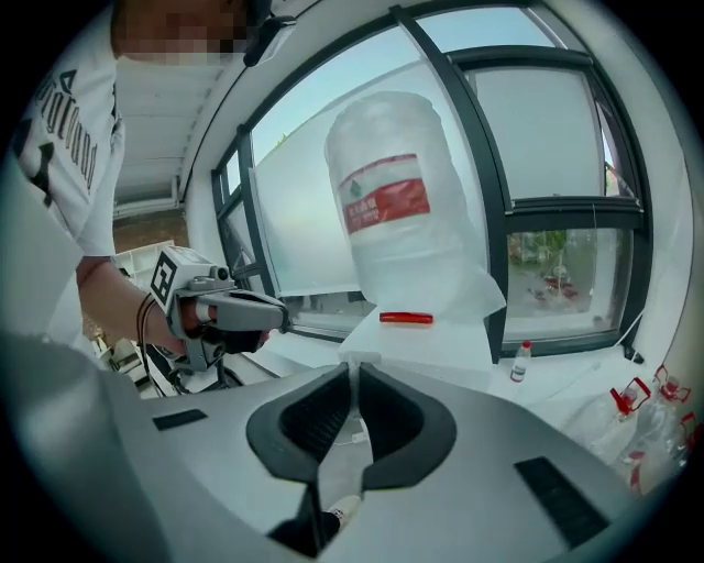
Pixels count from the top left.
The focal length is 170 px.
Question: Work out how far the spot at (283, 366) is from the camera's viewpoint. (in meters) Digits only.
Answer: 1.36

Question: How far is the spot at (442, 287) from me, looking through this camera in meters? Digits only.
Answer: 0.25

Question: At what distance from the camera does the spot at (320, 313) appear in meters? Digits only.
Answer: 1.45

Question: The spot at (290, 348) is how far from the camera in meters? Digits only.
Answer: 1.38

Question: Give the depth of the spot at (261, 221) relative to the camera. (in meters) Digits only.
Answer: 1.42

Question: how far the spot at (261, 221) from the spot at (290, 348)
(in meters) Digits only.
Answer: 1.21

